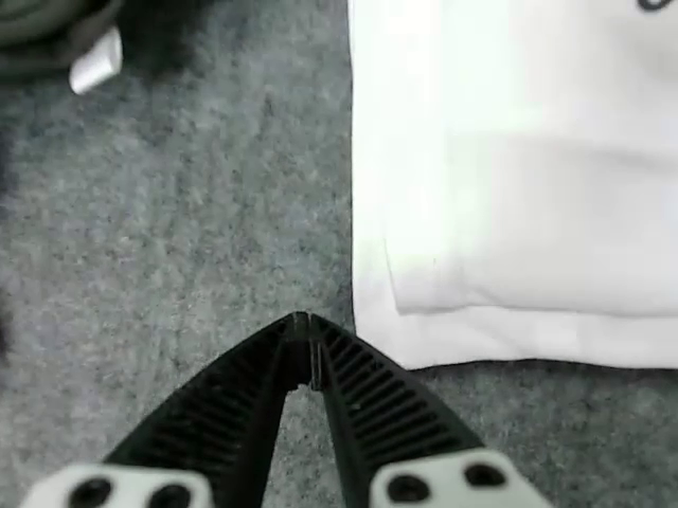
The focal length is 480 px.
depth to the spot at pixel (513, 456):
13.6 centimetres
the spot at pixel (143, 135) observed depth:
14.2 centimetres
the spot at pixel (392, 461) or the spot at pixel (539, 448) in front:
The spot at pixel (392, 461)
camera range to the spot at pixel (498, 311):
13.4 centimetres
